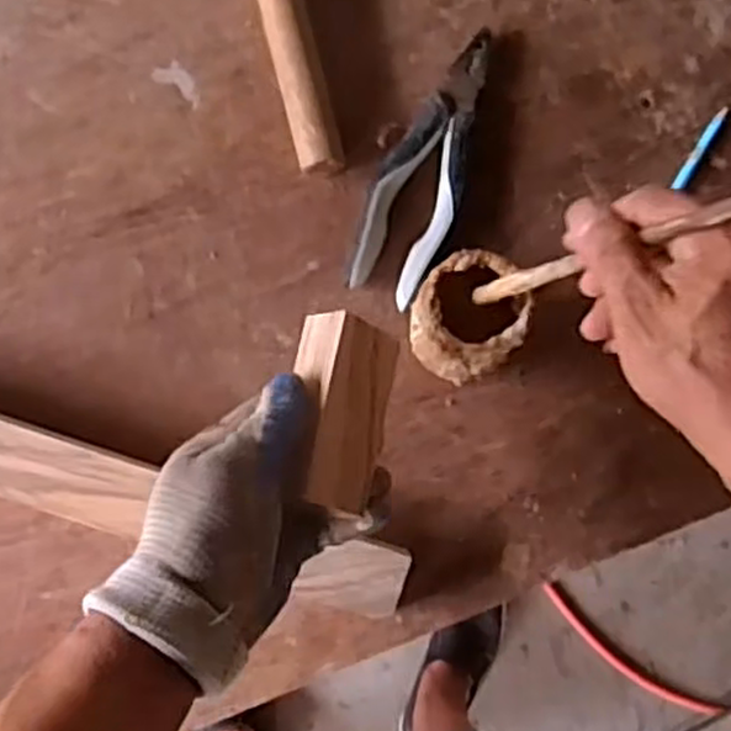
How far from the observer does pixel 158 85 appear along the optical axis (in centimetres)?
64.1

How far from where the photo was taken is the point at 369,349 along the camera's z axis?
0.480m

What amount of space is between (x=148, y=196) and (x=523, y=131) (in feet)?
0.865

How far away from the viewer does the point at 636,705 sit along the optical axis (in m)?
1.382

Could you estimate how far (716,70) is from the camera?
65.6 cm

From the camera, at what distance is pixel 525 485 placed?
23.74 inches

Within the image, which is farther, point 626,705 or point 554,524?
point 626,705

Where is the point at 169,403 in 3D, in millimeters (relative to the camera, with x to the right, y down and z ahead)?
(-128, 27, 608)

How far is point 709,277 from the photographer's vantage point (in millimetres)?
372

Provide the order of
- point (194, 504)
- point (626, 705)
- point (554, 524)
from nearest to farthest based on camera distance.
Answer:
point (194, 504) → point (554, 524) → point (626, 705)

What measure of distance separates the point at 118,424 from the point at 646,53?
45.6 centimetres

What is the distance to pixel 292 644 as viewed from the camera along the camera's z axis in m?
0.586

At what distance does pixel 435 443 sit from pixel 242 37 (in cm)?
31.1

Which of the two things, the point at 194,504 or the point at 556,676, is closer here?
the point at 194,504

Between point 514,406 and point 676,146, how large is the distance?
0.737 ft

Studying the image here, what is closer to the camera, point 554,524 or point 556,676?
point 554,524

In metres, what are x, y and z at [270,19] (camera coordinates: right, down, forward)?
(-0.061, -0.228, 0.621)

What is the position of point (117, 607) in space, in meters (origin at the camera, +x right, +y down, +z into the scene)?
(-0.102, 0.102, 0.379)

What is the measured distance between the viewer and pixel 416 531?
1.975 ft

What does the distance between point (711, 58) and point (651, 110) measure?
6.2 centimetres

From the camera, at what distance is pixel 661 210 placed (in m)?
0.401

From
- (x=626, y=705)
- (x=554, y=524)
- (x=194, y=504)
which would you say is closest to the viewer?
(x=194, y=504)

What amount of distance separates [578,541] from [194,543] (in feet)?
0.988
